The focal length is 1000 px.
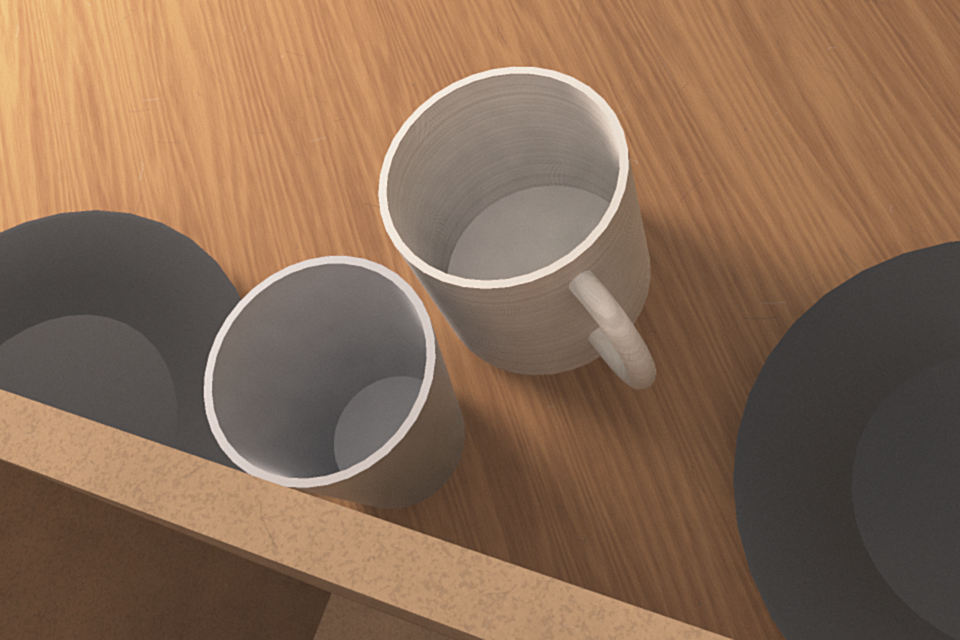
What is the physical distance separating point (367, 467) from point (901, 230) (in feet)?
0.773

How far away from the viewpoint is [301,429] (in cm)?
39.8

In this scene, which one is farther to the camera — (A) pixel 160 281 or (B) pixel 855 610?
(A) pixel 160 281

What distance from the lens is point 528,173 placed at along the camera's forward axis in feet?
1.430

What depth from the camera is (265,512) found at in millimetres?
179

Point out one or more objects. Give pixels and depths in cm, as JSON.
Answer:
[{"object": "cup", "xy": [335, 386], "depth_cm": 41.5}]

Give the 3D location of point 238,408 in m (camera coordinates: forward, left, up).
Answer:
(0.360, 0.087, -0.032)

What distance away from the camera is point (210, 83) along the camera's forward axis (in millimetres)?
524

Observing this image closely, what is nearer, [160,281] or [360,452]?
[360,452]

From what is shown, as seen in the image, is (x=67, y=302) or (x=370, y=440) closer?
(x=370, y=440)

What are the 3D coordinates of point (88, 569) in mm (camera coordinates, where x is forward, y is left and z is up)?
(257, 101, -64)

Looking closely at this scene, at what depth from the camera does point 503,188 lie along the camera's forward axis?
0.442 m

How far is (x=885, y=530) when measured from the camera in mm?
355

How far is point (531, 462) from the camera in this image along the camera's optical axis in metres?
0.400

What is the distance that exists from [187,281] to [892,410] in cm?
30.4

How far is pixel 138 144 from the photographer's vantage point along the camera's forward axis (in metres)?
0.520

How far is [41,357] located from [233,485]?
336 millimetres

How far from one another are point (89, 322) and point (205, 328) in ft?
0.229
